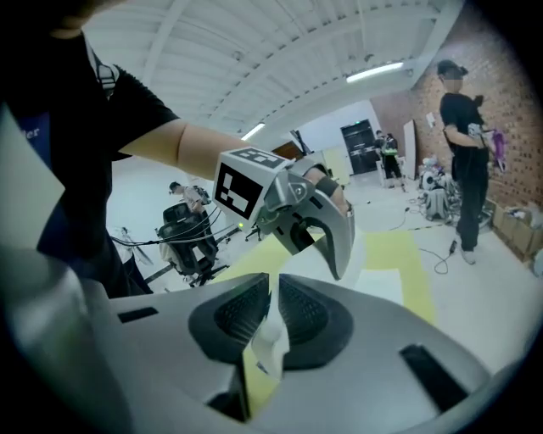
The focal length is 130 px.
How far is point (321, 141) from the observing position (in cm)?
655.6

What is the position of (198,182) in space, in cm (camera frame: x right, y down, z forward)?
(-196.0, -85.2, 309.7)

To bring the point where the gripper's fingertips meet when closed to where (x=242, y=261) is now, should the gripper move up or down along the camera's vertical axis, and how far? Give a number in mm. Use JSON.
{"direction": "down", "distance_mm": 147}

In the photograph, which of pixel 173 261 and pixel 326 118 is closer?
pixel 173 261

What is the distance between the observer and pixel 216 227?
337.9 cm

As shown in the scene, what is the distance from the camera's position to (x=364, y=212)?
2107mm

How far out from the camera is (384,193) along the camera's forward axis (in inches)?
100.20

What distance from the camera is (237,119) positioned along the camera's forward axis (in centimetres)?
283.5

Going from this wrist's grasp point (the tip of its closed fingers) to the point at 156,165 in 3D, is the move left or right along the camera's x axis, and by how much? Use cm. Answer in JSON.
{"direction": "left", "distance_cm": 276.7}

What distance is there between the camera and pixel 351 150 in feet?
20.989

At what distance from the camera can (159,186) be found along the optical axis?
7.897 ft

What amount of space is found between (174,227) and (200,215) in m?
0.343

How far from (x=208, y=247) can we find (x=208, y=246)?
1.1cm

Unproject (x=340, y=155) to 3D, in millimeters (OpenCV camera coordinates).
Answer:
(2946, -2517, 4788)

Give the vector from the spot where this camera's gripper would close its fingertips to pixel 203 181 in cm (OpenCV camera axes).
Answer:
(-185.5, -94.6, 308.9)

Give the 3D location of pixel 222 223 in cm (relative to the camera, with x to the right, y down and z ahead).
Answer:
(-139.2, 25.4, 351.4)

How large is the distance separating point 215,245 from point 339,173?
18.296 feet

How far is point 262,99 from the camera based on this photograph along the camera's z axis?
2301 millimetres

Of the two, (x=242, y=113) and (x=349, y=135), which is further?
(x=349, y=135)

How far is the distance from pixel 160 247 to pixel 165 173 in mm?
2399

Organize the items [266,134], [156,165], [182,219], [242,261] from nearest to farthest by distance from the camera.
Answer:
1. [242,261]
2. [182,219]
3. [156,165]
4. [266,134]

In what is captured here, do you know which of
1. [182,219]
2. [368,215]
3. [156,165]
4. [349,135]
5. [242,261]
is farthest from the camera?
[349,135]

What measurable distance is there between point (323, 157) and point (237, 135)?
3.755 m

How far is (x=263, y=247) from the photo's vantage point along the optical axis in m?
0.589

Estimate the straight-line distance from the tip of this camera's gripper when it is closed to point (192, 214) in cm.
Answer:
147.2

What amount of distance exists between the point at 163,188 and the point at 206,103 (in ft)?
6.912

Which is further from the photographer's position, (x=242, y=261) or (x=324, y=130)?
(x=324, y=130)
